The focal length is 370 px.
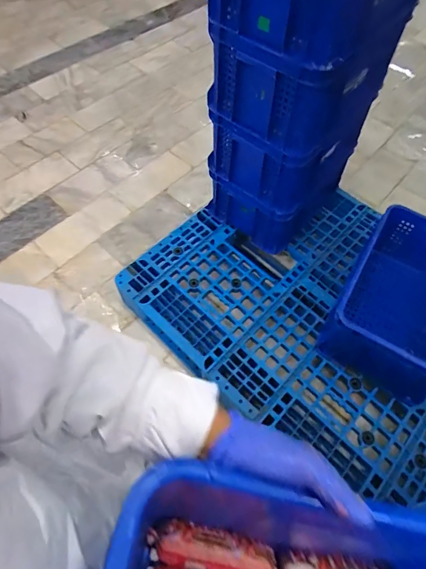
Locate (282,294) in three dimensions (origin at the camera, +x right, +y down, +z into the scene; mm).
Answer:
(245, 31, 1313)

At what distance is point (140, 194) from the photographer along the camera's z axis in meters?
1.761

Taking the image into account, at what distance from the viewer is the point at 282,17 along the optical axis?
0.718m

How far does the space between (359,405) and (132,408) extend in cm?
101.1

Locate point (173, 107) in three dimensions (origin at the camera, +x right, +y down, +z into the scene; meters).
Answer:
(-0.228, -1.035, 2.091)

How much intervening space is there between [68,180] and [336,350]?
137.0 cm

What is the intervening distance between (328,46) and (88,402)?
770mm

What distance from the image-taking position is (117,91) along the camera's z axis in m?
2.021

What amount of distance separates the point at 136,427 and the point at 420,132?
223.3 cm

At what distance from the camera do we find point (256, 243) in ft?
4.605

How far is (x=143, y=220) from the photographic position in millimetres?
1565

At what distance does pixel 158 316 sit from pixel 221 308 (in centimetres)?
21.7

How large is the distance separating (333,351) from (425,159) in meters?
1.256

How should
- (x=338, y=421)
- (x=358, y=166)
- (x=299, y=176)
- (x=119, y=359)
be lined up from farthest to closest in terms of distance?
(x=358, y=166) → (x=338, y=421) → (x=299, y=176) → (x=119, y=359)

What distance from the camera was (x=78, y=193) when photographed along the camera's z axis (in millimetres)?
1636

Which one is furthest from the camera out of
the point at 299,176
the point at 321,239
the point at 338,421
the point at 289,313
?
the point at 321,239

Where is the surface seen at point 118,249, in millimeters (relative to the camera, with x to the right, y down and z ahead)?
(-394, -153, 1560)

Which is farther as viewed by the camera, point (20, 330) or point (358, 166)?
point (358, 166)

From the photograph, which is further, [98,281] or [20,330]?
[98,281]

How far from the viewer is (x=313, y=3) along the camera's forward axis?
2.184ft

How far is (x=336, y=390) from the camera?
1.169 meters

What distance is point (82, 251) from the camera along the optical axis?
5.033 feet
